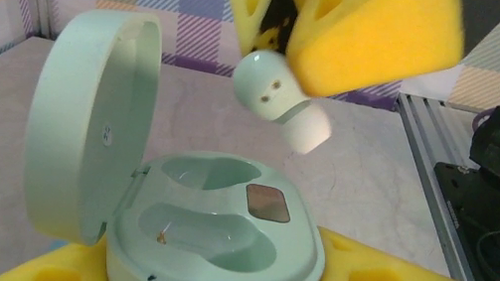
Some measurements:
Not the length, the width: how wide is the pale whitish-green earbud?
About 0.011 meters.
Please report the distance between the lens and the pale whitish-green earbud.
About 0.082 meters.
Compute the norm of the vector from the pale whitish-green earbud located at column 267, row 88 to the pale green charging case located at column 216, row 250.
About 0.034 meters.
